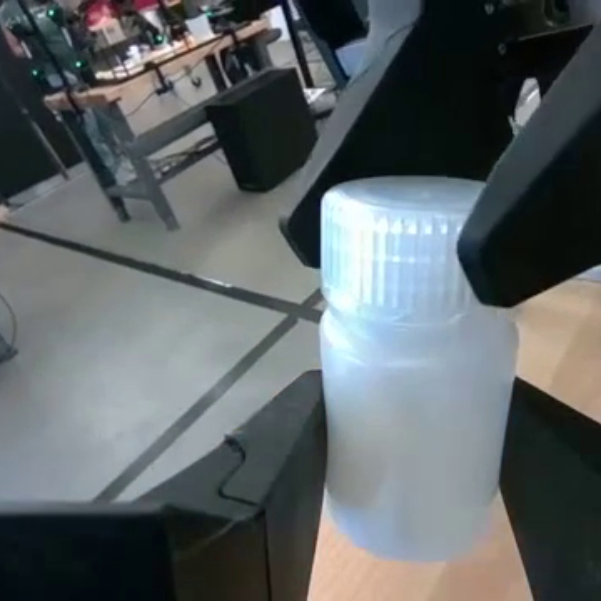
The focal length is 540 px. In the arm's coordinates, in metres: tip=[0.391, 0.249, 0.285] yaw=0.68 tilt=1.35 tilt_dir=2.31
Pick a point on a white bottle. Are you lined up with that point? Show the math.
White bottle: pixel (414, 384)
Spot straight below the gripper: (419, 399)
Error right in the image: about 0.002 m
Error up in the image: about -0.018 m, ignoring height (the point only appears above the landing spot because of the viewpoint)
Image right, in the arm's axes = (cos(yaw), sin(yaw)) = (cos(0.68), sin(0.68)) = (0.778, 0.629)
Image up, in the arm's axes = (-sin(yaw), cos(yaw)) = (-0.629, 0.778)
Move = error right * image right + error up * image up = 0.002 * (0.778, 0.629) + (-0.018) * (-0.629, 0.778) = (0.013, -0.013) m
New position = tip + move = (0.391, 0.249) + (0.013, -0.013) = (0.404, 0.236) m
Length of the move = sqrt(0.013^2 + (-0.013)^2) = 0.018 m
Lined up (within 0.02 m)? 0.018 < 0.02, so yes
